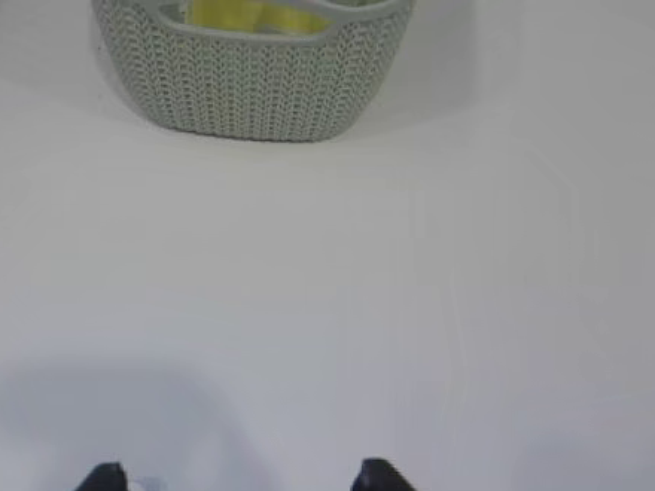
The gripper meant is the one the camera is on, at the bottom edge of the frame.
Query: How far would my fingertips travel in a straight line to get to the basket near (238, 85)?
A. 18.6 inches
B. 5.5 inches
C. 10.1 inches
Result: C
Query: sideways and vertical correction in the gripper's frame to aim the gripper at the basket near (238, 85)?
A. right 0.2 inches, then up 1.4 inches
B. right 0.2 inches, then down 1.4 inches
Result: A
